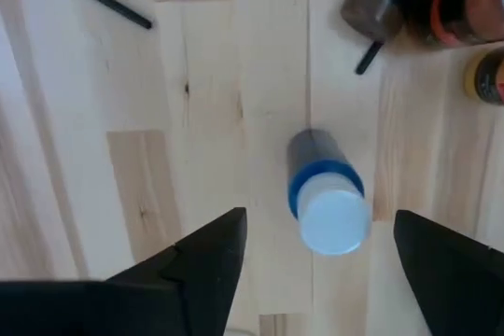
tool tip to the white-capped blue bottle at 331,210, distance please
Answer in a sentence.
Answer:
The straight-line distance between the gripper tips and the white-capped blue bottle at 331,210 is 6 millimetres.
